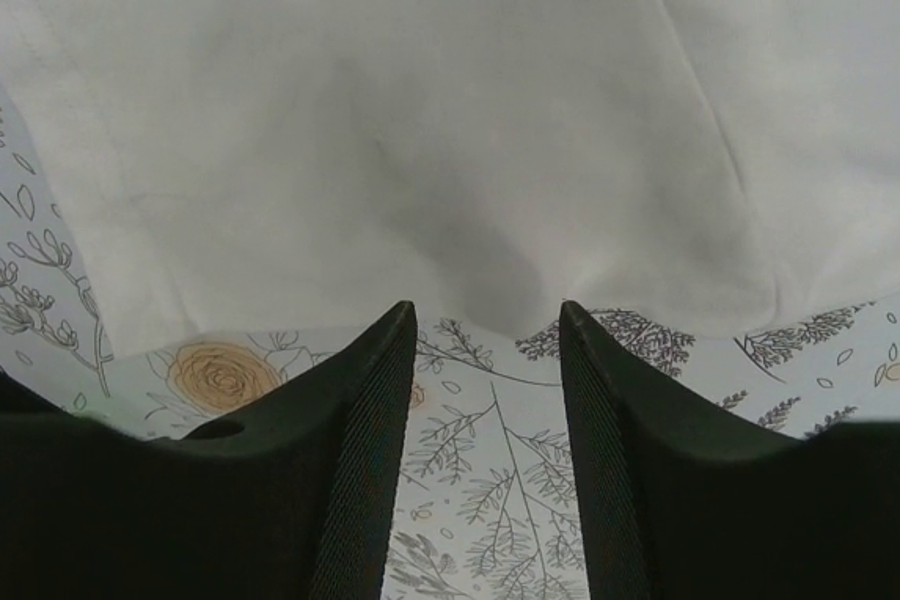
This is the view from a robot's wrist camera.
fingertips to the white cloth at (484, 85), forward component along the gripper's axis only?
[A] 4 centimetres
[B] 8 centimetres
[A]
